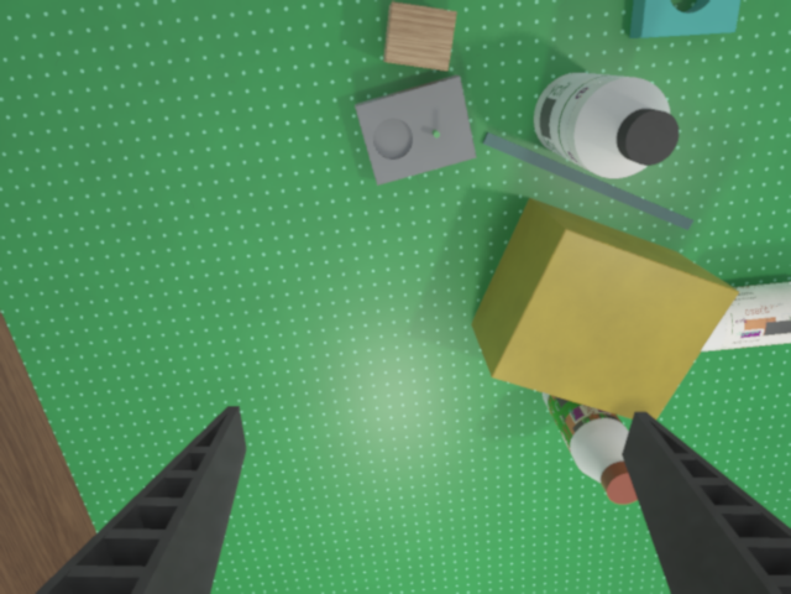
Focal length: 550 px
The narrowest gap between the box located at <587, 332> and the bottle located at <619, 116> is 39 millimeters.
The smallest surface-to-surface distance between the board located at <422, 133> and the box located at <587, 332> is 60 millimeters.
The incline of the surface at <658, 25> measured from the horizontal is 0°.
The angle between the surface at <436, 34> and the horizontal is 0°.
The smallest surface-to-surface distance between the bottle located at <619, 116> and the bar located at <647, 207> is 6 millimeters.
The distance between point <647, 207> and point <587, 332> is 131 millimeters.
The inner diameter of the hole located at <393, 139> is 30 millimeters.
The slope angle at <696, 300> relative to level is 0°.
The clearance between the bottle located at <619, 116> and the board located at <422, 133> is 51 millimeters.
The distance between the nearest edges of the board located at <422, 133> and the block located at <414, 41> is 7 millimeters.
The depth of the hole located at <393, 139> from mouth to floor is 5 millimeters.
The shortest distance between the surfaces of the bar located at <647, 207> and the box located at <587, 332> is 20 millimeters.
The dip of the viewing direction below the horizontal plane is 66°.
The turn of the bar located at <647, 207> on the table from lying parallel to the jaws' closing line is 21°.
